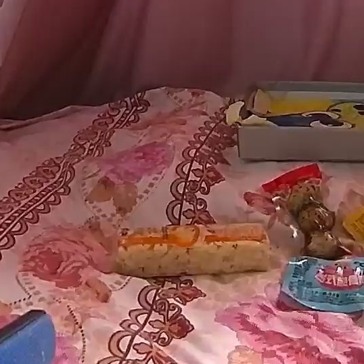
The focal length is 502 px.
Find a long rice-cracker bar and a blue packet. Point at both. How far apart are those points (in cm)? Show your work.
Long rice-cracker bar: at (191, 248), depth ≈ 40.4 cm
Blue packet: at (337, 281), depth ≈ 38.6 cm
Difference across the image ≈ 11.9 cm
Depth difference = 40.4 − 38.6 = 1.8 cm
Straight-line distance = √(difference across the image² + depth difference²) = √(11.9² + 1.8²) = 12.0 cm
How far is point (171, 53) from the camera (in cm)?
78.4
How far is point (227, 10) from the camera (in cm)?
80.9
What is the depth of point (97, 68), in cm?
81.0
